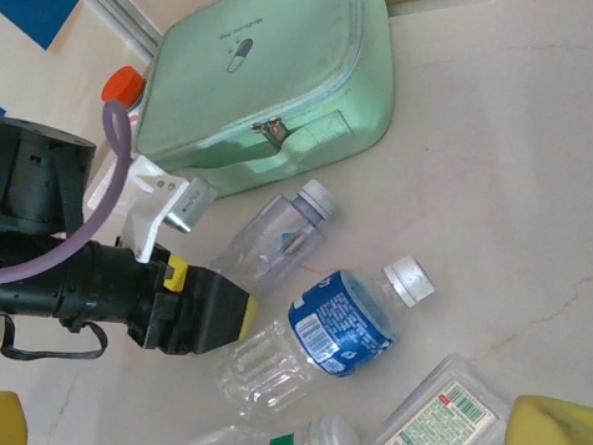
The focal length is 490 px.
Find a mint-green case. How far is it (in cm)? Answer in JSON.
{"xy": [274, 94], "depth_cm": 41.1}
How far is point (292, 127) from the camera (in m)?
0.41
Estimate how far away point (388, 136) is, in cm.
43.7
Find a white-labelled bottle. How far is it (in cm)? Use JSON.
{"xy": [426, 439], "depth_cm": 25.1}
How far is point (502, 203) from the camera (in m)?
0.35
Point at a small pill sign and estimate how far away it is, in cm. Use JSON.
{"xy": [246, 49], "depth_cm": 47.6}
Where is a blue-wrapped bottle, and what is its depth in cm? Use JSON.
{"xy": [334, 324], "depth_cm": 31.2}
